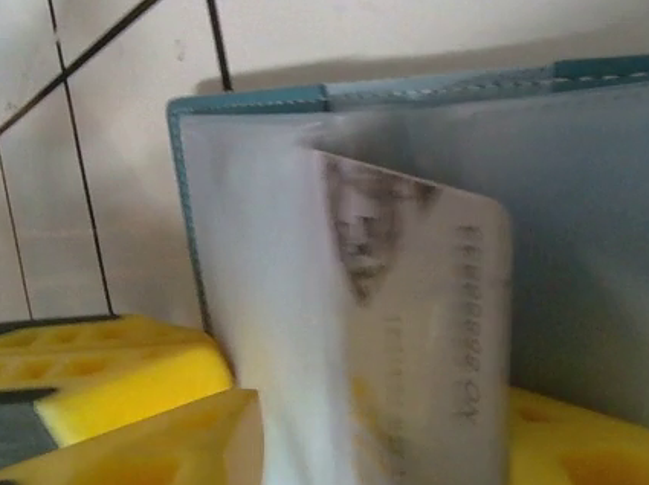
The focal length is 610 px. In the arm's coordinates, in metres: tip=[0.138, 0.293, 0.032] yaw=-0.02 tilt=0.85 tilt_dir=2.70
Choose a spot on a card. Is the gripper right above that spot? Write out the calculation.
Card: at (420, 346)
Spot straight below the gripper: (454, 374)
Gap right in the image ≈ 0.015 m, ignoring height (the point only appears left of the landing spot because of the viewpoint)
Gap up in the image ≈ 0.016 m
Image right, in the arm's axes = (cos(yaw), sin(yaw)) = (cos(-0.02), sin(-0.02)) = (1.000, -0.020)
Image up, in the arm's axes = (-sin(yaw), cos(yaw)) = (0.020, 1.000)
Move = gap right × image right + gap up × image up = 0.015 × (1.000, -0.020) + 0.016 × (0.020, 1.000) = (0.015, 0.016) m
Target = tip + move = (0.138, 0.293) + (0.015, 0.016) = (0.153, 0.309) m
Distance to move = √(0.015² + 0.016²) = 0.022 m
Lined up (within 0.02 m)? 0.022 ≥ 0.02, so no
